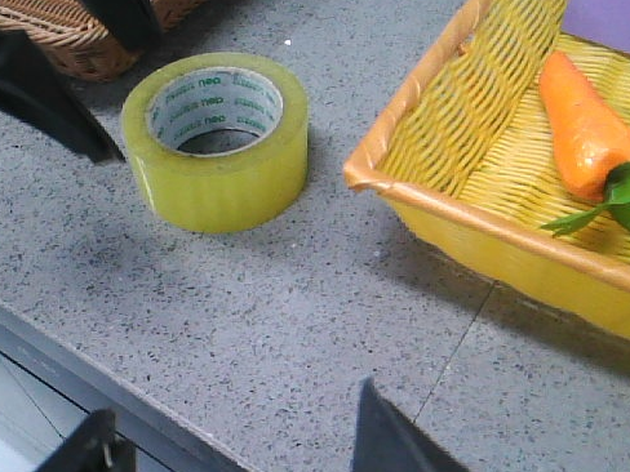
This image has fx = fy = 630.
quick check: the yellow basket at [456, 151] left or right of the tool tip Right.
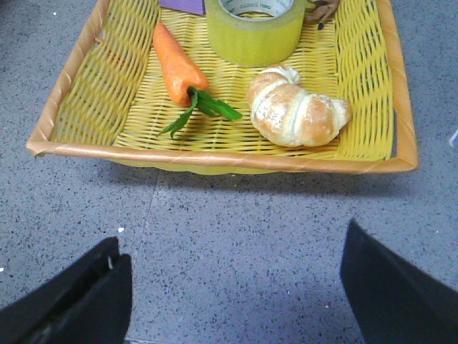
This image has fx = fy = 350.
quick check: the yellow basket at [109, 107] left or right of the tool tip Left.
